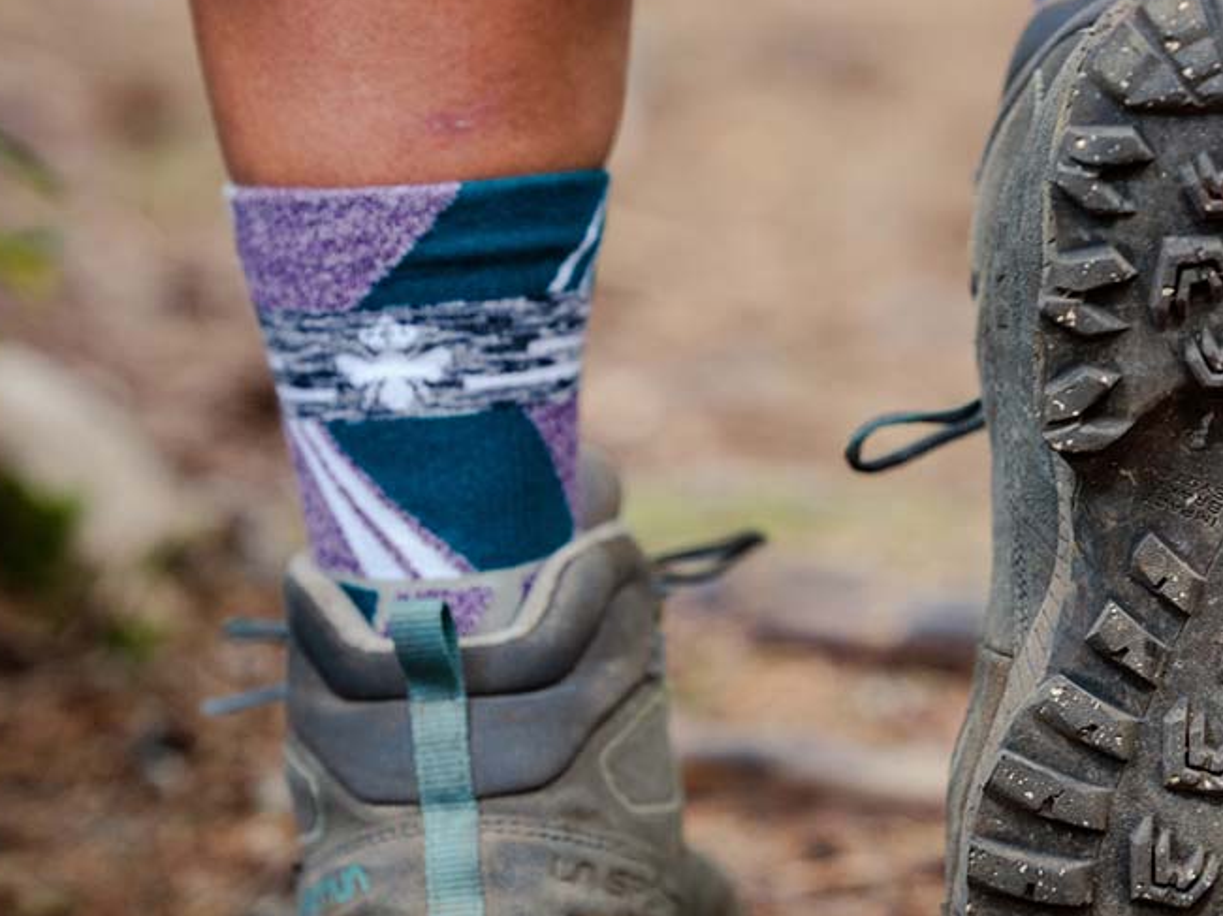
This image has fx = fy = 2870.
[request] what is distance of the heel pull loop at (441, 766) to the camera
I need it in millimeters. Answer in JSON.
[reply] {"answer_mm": 684}
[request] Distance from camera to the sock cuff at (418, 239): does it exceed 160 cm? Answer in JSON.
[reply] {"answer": false}
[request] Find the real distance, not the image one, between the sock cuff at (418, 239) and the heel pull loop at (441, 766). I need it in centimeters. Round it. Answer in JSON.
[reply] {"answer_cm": 13}
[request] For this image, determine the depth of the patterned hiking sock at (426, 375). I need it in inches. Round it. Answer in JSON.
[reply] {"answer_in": 27}
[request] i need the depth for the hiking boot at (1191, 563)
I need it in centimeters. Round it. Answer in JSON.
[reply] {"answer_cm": 65}
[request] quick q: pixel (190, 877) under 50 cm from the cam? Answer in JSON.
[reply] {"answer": false}
